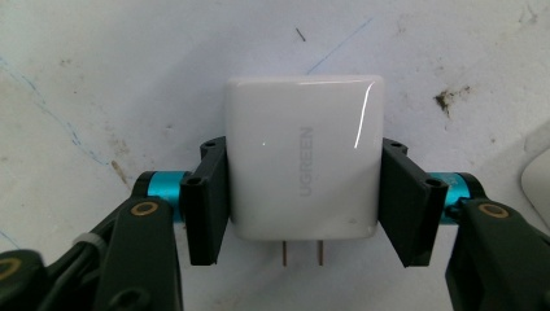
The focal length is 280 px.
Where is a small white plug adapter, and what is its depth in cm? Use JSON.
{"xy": [304, 121], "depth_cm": 7.6}
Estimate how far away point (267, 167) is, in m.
0.078
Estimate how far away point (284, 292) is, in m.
0.115
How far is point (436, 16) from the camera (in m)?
0.097
